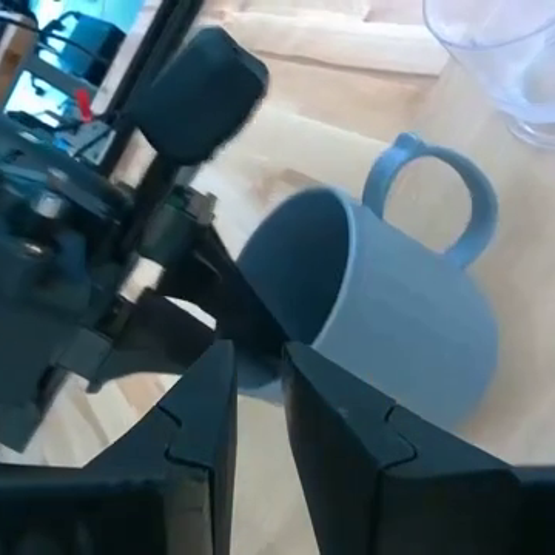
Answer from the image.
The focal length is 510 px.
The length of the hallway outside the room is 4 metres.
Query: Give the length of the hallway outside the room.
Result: 4 metres
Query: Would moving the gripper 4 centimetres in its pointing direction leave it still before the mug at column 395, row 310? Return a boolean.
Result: True
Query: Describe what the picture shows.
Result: A blue-grey mug lies tipped on a light wooden surface beside a clear container, with dark robot gripper parts in front of it and another robotic arm on the left.
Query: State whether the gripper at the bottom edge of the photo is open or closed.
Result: Slightly open
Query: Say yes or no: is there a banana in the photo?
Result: No, there is no banana in the photo.
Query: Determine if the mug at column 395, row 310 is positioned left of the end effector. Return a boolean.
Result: False
